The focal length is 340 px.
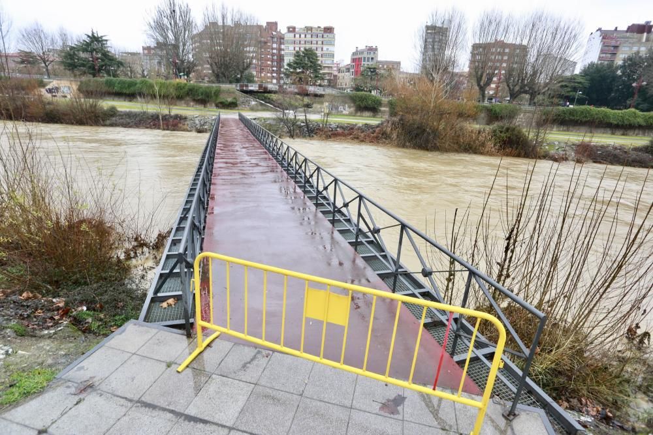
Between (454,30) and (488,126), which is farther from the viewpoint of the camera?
(454,30)

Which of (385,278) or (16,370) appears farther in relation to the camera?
(385,278)

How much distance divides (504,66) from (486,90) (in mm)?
6321

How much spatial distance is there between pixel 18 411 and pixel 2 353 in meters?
0.95

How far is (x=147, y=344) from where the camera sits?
2.86 meters

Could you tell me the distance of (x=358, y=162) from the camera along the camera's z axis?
68.2 feet

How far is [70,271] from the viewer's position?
189 inches

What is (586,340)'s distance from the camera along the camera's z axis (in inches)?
153

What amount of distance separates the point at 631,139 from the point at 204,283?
40735 mm

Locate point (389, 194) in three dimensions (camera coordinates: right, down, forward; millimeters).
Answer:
(2581, -936, 13969)

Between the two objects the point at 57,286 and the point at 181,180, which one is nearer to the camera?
the point at 57,286

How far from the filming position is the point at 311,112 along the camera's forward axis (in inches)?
1642

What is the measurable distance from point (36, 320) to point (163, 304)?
50.3 inches

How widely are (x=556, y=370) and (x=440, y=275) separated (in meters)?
2.94

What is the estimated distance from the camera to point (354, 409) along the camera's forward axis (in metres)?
2.35

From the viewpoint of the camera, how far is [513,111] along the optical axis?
31.9 metres

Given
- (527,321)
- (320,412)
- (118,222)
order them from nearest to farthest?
(320,412) → (527,321) → (118,222)

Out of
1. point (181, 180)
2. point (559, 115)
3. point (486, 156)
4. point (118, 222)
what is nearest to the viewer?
point (118, 222)

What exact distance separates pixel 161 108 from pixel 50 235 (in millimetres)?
34931

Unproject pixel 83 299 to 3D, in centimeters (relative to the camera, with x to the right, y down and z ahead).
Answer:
(-303, 102, 425)

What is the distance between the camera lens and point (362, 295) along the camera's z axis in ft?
13.5

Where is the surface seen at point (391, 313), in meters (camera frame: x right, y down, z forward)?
(0.71, 1.05, 3.74)

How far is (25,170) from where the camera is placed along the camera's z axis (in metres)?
5.10
